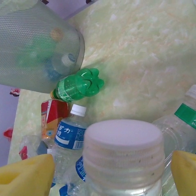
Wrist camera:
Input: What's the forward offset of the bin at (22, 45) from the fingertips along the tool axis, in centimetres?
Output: 25.3 cm
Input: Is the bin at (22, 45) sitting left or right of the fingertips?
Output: Left
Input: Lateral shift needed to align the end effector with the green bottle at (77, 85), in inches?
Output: Left 2.6 in
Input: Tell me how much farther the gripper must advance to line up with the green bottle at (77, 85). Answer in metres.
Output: 0.238 m
